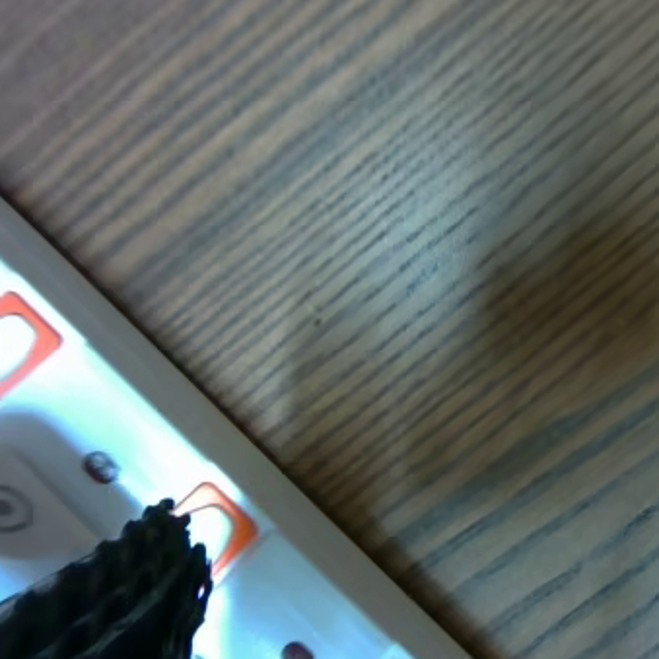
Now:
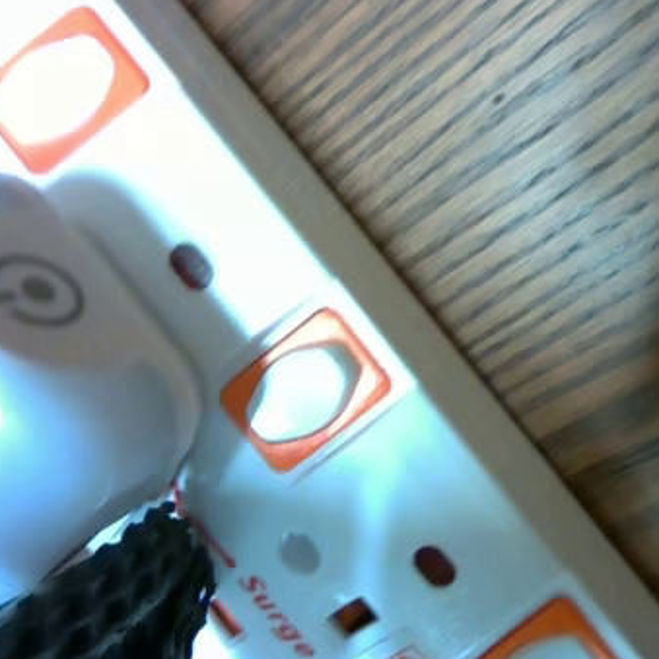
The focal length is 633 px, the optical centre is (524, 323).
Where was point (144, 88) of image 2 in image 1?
[58, 344]
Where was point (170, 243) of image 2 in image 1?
[82, 453]
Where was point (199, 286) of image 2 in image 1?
[106, 481]
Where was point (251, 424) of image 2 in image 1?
hidden
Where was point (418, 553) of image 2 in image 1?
[285, 648]
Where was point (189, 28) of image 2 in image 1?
[86, 289]
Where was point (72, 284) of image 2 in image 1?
[23, 499]
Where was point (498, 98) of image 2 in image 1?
[317, 321]
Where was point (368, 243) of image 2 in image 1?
[233, 426]
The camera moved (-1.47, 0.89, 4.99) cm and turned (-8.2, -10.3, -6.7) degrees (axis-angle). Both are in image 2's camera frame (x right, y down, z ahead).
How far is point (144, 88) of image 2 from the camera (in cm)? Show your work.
In image 1: (58, 344)
Lens distortion: too large to triangulate
Depth by eye ≈ 8.8 cm
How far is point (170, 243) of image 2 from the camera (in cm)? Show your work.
In image 1: (82, 453)
Lens distortion: too large to triangulate
Depth by eye ≈ 8.8 cm
